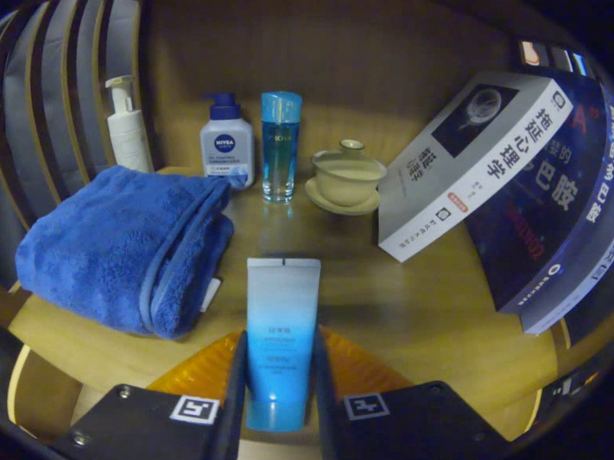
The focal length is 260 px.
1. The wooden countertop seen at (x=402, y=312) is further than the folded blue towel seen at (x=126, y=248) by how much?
The wooden countertop seen at (x=402, y=312) is 5.8 cm farther back.
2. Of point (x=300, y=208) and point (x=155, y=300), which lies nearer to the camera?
Point (x=155, y=300), it seems.
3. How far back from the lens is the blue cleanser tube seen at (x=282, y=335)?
Looks like 11.7 cm.
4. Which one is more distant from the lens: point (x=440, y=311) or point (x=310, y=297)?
I think point (x=440, y=311).
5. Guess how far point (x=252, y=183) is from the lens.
34.0 cm from the camera.
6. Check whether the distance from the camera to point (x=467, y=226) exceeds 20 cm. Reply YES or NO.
YES
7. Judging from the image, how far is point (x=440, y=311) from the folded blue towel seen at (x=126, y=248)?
Approximately 25.0 cm.
